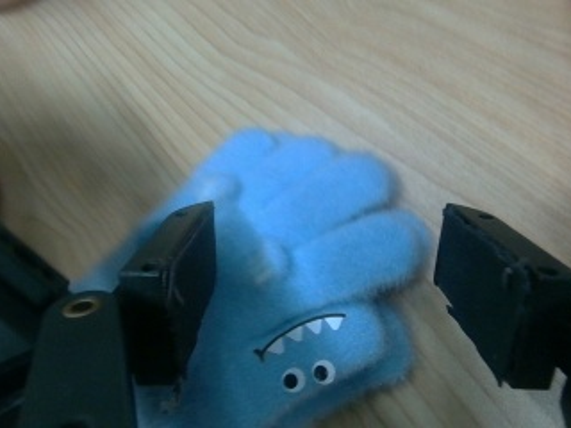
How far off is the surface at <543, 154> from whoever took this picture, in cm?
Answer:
I'd say 12.8 centimeters.
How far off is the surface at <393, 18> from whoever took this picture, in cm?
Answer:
I'd say 17.2 centimeters.
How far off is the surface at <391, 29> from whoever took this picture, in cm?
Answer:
I'd say 16.9 centimeters.
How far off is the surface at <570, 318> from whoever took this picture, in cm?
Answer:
I'd say 6.2 centimeters.
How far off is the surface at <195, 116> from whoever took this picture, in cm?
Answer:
I'd say 16.5 centimeters.
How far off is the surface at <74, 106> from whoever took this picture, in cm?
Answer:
I'd say 18.2 centimeters.
